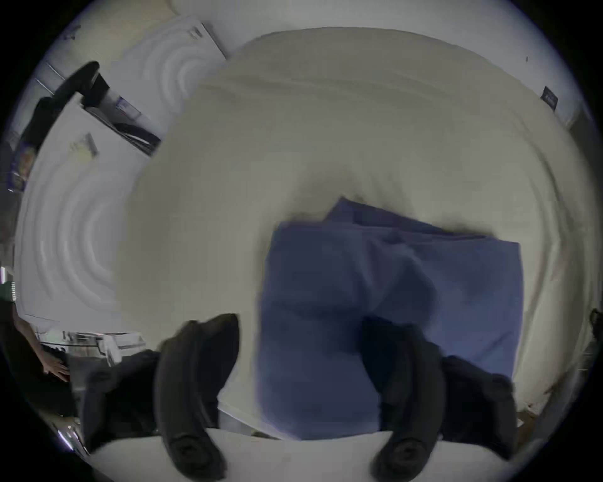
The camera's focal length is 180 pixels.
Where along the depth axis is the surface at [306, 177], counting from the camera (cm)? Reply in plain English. The camera is separated from the surface at [306, 177] by 17.2 centimeters.
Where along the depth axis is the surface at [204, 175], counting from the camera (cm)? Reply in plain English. The camera is separated from the surface at [204, 175] by 22.7 centimeters.
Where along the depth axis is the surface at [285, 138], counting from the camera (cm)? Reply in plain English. The camera is separated from the surface at [285, 138] by 19.4 centimeters.
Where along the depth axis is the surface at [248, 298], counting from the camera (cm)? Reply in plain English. The camera is separated from the surface at [248, 298] by 15.9 centimeters.
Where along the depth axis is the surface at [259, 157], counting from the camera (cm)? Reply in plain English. The camera is separated from the surface at [259, 157] by 19.9 centimeters.
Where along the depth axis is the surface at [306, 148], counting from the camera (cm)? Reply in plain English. The camera is separated from the surface at [306, 148] by 18.1 centimeters.
